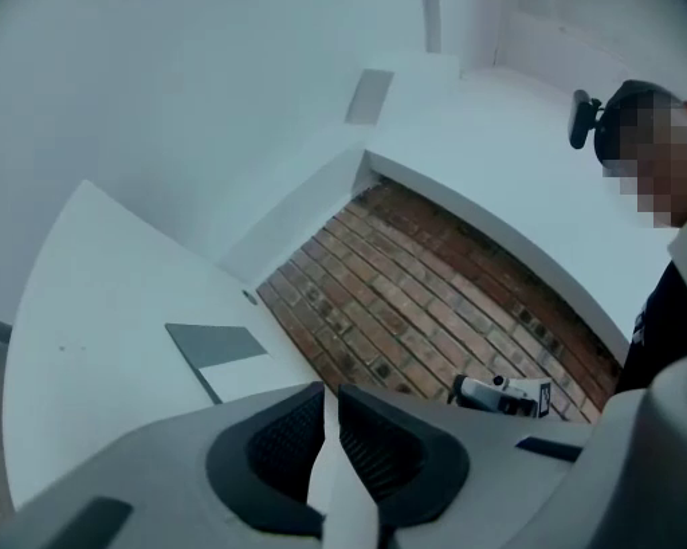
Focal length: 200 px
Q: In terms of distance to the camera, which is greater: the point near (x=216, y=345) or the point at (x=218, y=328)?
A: I'd go with the point at (x=218, y=328).
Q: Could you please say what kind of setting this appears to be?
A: It appears to be an indoor space with plain, pale walls and a brick-patterned surface.
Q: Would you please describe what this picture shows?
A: A wide-angle view from a gripper with two dark jaws shows pale walls and panels, a brick-patterned area, a small silver and black device, and a person with a blurred face at the right.
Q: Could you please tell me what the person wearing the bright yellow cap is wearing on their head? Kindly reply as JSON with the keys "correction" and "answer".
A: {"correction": "The headwear is not bright yellow; it is dark.", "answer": "Dark headwear with a black device attached at the front"}
